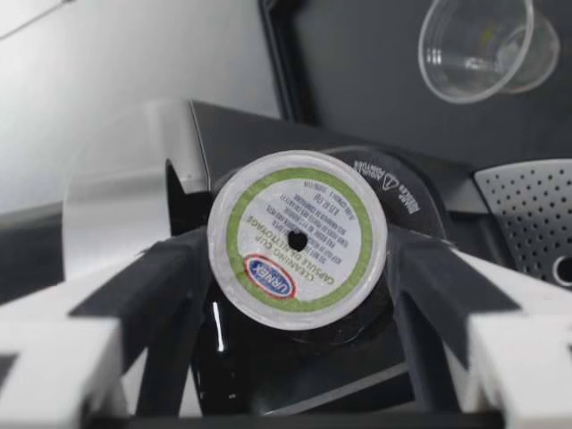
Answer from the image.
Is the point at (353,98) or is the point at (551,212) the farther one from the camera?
the point at (353,98)
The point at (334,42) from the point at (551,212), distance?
around 12.1 inches
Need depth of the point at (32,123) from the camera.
around 22.2 inches
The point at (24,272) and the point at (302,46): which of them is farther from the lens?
the point at (302,46)
